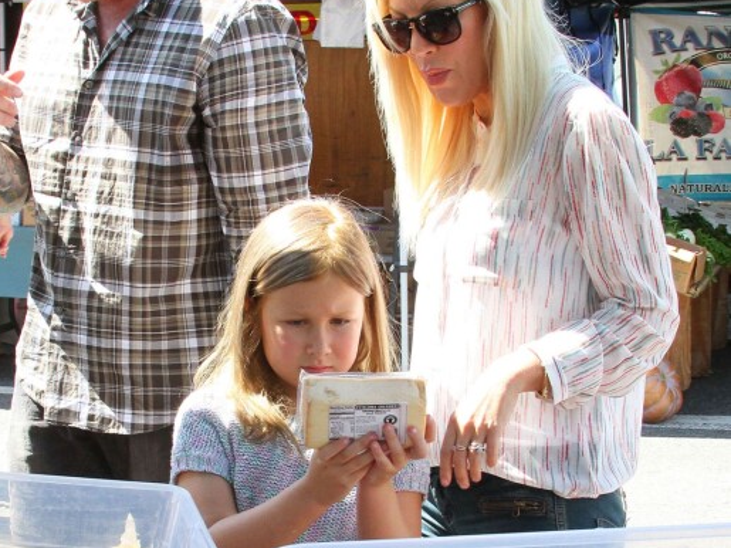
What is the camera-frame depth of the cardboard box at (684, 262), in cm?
633.2
